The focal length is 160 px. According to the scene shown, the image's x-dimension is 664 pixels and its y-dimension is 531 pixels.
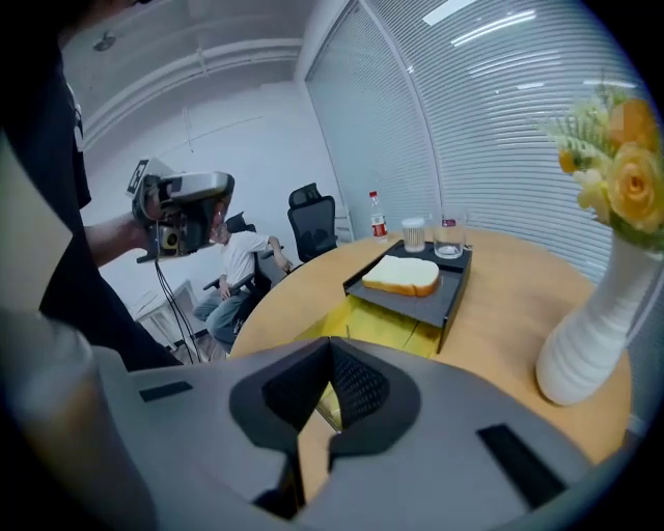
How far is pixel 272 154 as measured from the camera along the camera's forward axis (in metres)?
1.419

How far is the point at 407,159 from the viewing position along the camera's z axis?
0.780m

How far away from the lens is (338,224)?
6.169 feet

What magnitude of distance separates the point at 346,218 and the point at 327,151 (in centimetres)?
78.5

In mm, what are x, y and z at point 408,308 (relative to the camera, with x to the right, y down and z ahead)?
(119, 77, 229)

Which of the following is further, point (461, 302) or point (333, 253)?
point (333, 253)

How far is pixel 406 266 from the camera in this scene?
30.9 centimetres

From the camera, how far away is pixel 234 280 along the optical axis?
1.194 m

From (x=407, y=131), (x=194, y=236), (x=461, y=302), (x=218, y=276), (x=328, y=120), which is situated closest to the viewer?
(x=194, y=236)

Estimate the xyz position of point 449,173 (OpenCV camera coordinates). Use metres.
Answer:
(0.570, -0.427, 0.605)

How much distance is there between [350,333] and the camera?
0.291 m

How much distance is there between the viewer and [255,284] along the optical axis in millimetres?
1304

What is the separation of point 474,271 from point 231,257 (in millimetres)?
1467

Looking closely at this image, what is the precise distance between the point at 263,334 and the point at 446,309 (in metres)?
0.396

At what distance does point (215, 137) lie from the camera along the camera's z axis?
1.152 m

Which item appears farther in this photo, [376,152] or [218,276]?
[218,276]

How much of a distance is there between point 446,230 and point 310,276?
1.514 feet

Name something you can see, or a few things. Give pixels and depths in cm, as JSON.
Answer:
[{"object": "yellow container", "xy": [384, 332], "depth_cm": 26.8}]
